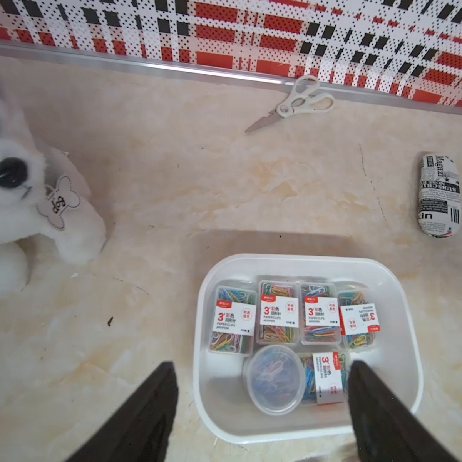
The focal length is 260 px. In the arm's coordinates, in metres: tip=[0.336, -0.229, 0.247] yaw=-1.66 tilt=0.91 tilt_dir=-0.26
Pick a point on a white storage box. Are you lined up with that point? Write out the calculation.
White storage box: at (240, 424)
Going straight down, the gripper lands at: (217, 360)
Gap right in the image ≈ 0.023 m
Gap up in the image ≈ -0.051 m
Image right, in the arm's axes = (cos(yaw), sin(yaw)) = (cos(-1.66), sin(-1.66)) = (-0.089, -0.996)
Image up, in the arm's axes = (-sin(yaw), cos(yaw)) = (0.996, -0.089)
Move = gap right · image right + gap up · image up = 0.023 · (-0.089, -0.996) + (-0.051) · (0.996, -0.089) = (-0.053, -0.018) m
Target = tip + move = (0.336, -0.229) + (-0.053, -0.018) = (0.283, -0.247) m
Distance to move = √((-0.053)² + (-0.018)²) = 0.056 m
Lined up (within 0.02 m)? 0.056 ≥ 0.02, so no
